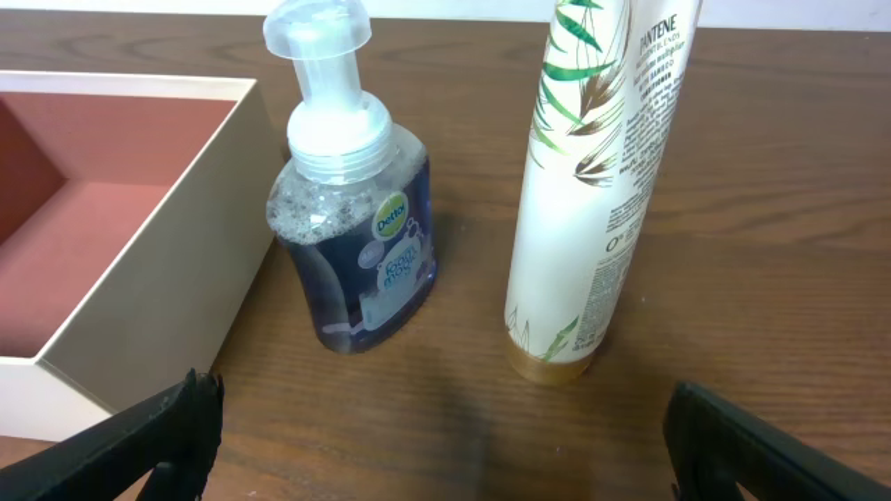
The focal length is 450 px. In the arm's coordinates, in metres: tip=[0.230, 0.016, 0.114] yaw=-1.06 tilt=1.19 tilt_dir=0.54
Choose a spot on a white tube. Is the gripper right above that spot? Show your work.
White tube: at (599, 181)
Spot straight below the gripper: below the picture
Offset right in the picture ≈ 0.049 m
Offset up in the picture ≈ 0.070 m
Picture right, in the arm's axes = (cos(yaw), sin(yaw)) = (cos(-1.06), sin(-1.06)) = (0.489, -0.872)
Picture up, in the arm's axes = (-sin(yaw), cos(yaw)) = (0.872, 0.489)
Move = offset right × picture right + offset up × picture up = 0.049 × (0.489, -0.872) + 0.070 × (0.872, 0.489) = (0.085, -0.008) m
Goal = tip + move = (0.230, 0.016) + (0.085, -0.008) = (0.315, 0.008) m
Distance to move = √(0.085² + (-0.008)²) = 0.085 m
Lined up (within 0.02 m)? 0.085 ≥ 0.02, so no
